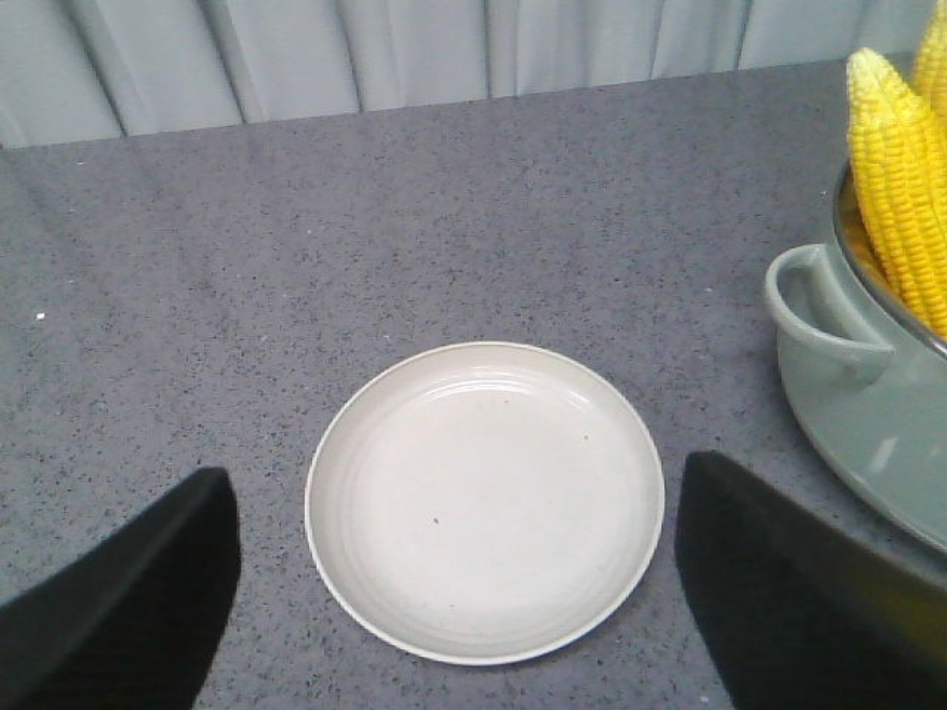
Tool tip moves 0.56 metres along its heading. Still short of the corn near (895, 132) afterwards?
Nope.
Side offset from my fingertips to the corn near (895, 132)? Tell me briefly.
Roughly 0.202 metres to the right for the corn near (895, 132).
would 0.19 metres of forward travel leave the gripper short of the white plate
Yep.
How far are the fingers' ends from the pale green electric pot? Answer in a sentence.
It's 0.279 metres.
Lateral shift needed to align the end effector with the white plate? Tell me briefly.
Roughly 0.019 metres to the right.
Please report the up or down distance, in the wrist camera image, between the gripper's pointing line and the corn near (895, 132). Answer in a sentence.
Shift 0.029 metres up to line up.
